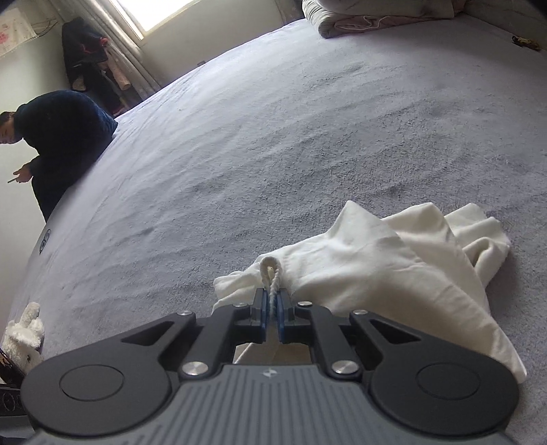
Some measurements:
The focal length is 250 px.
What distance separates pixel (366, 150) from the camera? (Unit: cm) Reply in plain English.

The depth of pixel (366, 150) is 26.2 cm.

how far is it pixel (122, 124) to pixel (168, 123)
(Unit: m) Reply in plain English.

The distance of pixel (122, 124) from pixel (168, 123) is about 0.829 m.

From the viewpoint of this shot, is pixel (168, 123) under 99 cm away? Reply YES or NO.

YES

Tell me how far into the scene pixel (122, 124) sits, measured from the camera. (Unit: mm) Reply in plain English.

Measured from the camera, pixel (122, 124) is 1228 mm away.

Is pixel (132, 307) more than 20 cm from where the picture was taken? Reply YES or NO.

YES

